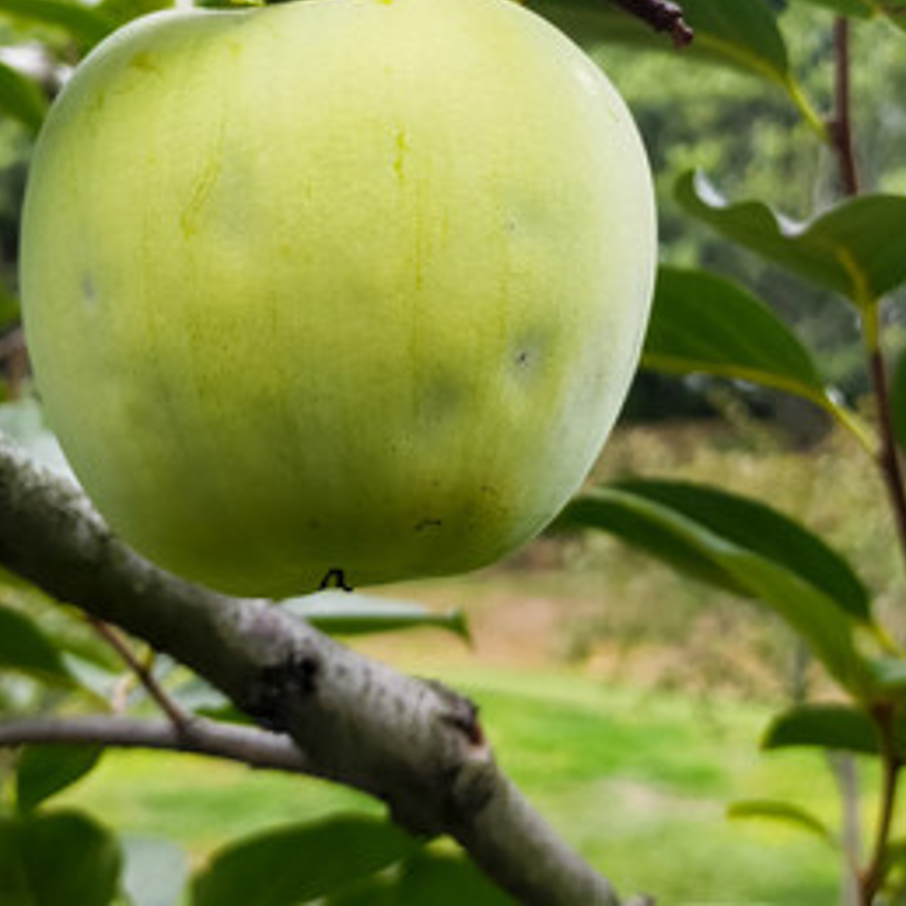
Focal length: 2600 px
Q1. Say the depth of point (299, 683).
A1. It's roughly 42.0cm from the lens.

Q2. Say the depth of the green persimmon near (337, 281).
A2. It's roughly 28.2cm from the lens.

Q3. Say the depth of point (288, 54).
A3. It's roughly 29.0cm from the lens.

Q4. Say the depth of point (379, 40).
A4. It's roughly 28.9cm from the lens.

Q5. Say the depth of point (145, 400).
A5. It's roughly 29.2cm from the lens.

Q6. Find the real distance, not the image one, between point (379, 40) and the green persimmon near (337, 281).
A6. Close to 2.8cm.

